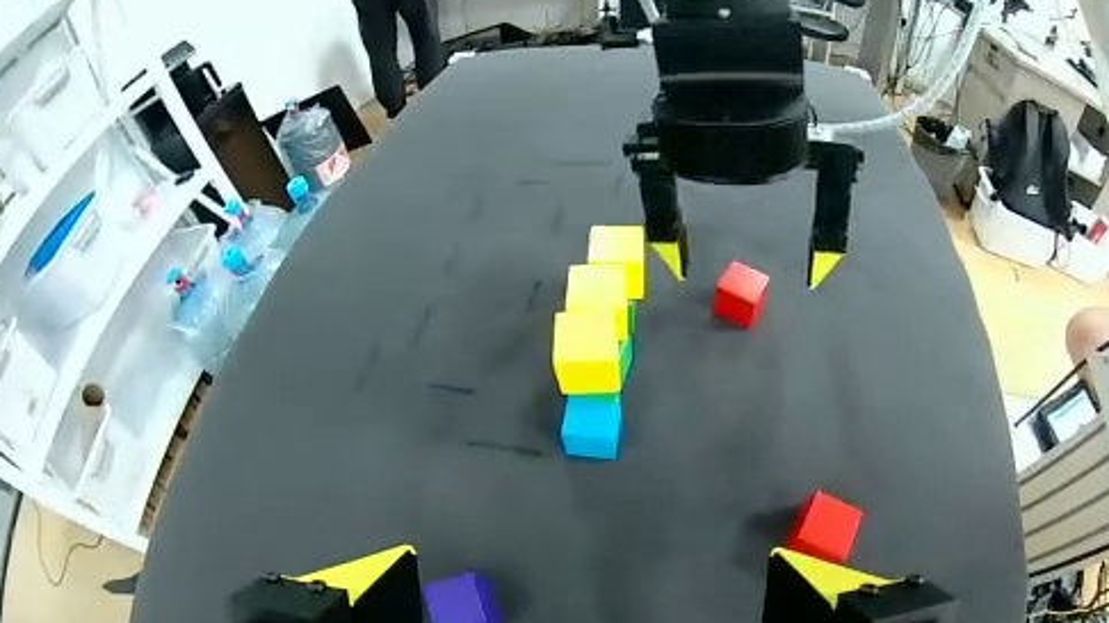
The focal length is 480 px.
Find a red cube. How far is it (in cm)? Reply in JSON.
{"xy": [824, 530], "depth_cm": 22.3}
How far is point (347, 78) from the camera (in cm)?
218.1
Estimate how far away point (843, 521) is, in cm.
22.4
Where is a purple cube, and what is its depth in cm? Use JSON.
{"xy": [464, 610], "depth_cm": 22.1}
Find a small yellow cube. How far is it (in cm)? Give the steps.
Location: (596, 284)
Edges: (564, 301), (628, 301)
Size in pixels = 628 - 564 = 64 px
Physical size ≈ 3.2 cm
Distance = focal length · physical size / size in pixels = 480 · 3.2 / 64 = 24.0 cm
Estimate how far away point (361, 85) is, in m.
2.318
